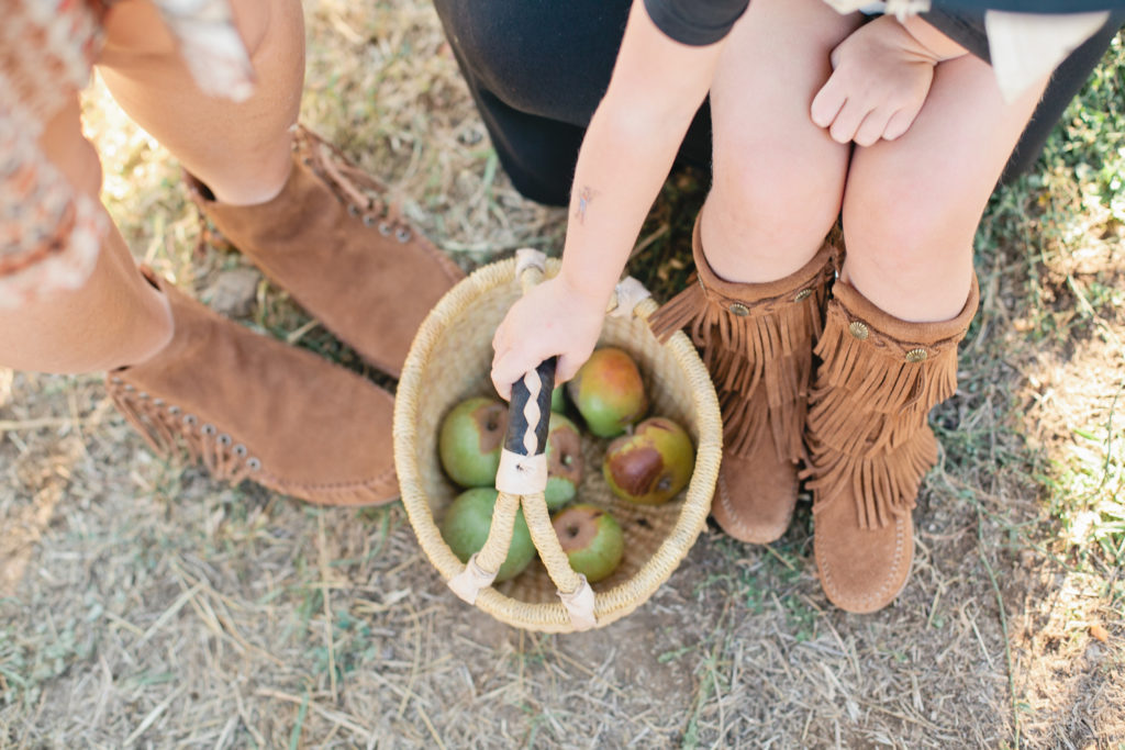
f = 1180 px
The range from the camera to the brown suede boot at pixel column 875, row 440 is 971 mm.
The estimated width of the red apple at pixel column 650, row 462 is 81 mm.
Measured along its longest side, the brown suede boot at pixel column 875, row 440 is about 246 mm.
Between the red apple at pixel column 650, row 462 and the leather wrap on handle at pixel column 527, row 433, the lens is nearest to the leather wrap on handle.
